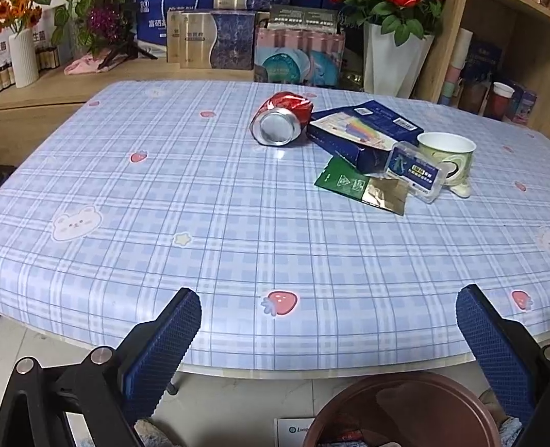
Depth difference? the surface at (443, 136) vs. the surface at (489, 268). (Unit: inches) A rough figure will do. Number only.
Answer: 5
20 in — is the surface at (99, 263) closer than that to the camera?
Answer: Yes
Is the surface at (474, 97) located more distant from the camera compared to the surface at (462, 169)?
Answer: Yes
